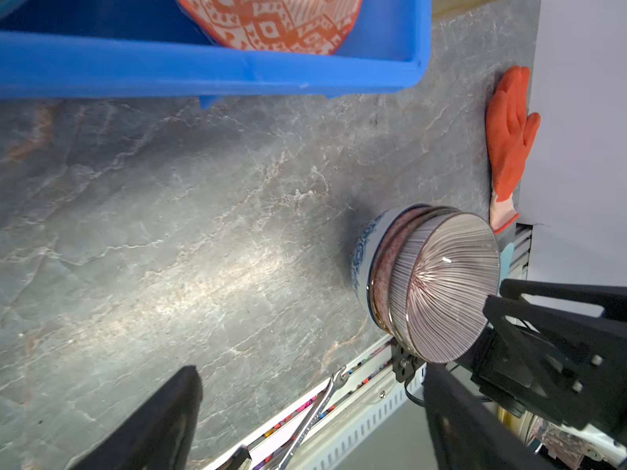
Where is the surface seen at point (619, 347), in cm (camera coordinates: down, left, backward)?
(5.7, -16.4, -14.7)

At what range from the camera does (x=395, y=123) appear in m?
0.279

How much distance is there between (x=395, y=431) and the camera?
40.6 cm

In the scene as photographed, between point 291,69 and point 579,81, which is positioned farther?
point 579,81

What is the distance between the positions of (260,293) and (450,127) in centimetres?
29.6

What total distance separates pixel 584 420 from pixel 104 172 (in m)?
0.317

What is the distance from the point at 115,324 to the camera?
0.175 meters

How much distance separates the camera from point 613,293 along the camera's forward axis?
18.8cm

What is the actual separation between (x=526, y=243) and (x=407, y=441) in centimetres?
42.3

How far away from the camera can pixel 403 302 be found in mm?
196

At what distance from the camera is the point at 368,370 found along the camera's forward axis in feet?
1.132

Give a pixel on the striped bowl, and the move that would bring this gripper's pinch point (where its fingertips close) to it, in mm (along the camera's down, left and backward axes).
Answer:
(443,285), offset (-5, -127, -163)

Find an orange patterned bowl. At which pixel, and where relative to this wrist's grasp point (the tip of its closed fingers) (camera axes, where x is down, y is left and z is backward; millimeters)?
(271, 24), offset (-177, 24, -74)

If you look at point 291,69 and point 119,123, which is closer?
point 291,69

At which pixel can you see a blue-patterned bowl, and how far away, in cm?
[363,261], 22.8 cm

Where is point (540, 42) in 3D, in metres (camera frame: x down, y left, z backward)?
(-0.275, -0.346, -0.408)

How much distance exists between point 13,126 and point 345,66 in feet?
0.558

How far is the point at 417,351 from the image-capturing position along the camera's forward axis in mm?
217

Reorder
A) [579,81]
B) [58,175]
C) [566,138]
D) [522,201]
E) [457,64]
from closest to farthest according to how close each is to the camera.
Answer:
1. [58,175]
2. [457,64]
3. [579,81]
4. [566,138]
5. [522,201]

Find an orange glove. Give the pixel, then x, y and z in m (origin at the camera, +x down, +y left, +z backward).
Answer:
(510, 134), at (-0.132, -0.275, -0.377)

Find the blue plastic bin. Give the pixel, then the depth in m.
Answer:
(169,69), 0.083 m

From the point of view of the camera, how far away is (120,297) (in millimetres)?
174
